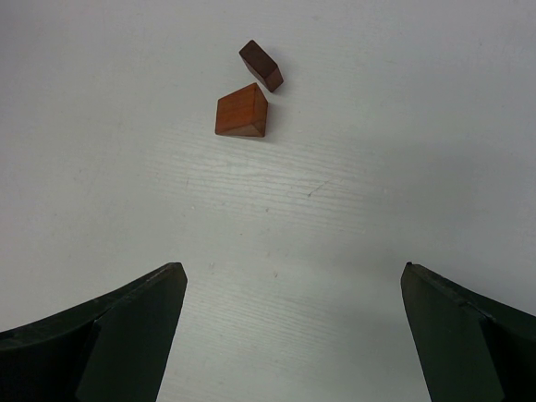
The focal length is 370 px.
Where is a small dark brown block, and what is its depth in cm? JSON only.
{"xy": [260, 64], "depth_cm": 26.2}
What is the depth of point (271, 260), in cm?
28.8
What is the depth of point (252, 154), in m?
0.292
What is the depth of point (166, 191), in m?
0.301
